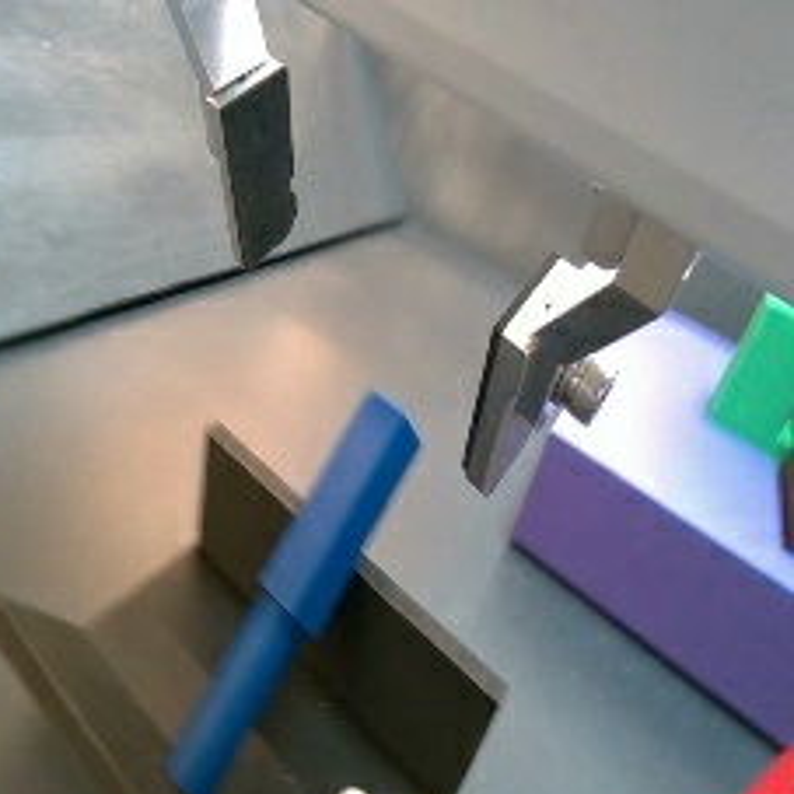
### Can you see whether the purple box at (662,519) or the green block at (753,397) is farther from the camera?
the green block

